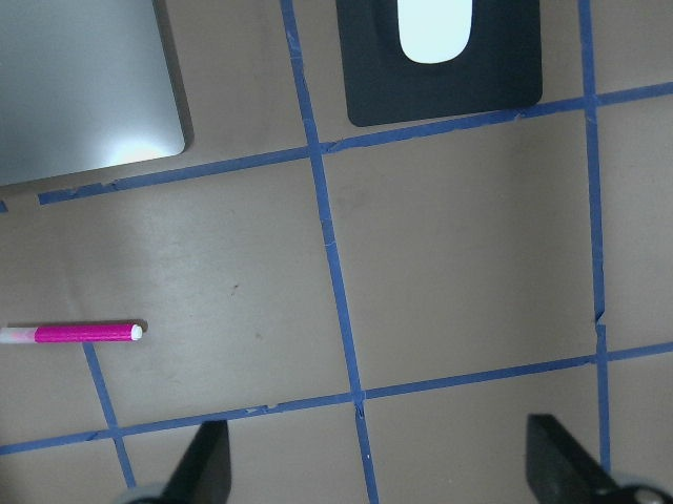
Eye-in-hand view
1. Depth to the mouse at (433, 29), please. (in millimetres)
384 millimetres
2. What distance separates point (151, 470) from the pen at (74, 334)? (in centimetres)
16.5 centimetres
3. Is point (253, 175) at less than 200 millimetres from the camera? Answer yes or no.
no
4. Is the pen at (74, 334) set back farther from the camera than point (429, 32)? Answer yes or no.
yes
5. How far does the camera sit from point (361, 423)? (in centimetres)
48.7 centimetres
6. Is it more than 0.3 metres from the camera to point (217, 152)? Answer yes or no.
yes
